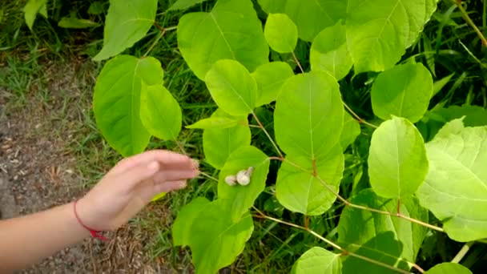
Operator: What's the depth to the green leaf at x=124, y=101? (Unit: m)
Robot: Close to 0.860 metres.
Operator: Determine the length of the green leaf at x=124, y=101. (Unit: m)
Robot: Around 0.102 metres, longest side.
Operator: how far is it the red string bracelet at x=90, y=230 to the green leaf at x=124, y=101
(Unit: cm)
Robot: roughly 20.1 centimetres
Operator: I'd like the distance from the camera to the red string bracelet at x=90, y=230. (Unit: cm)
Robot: Around 98.2 centimetres.
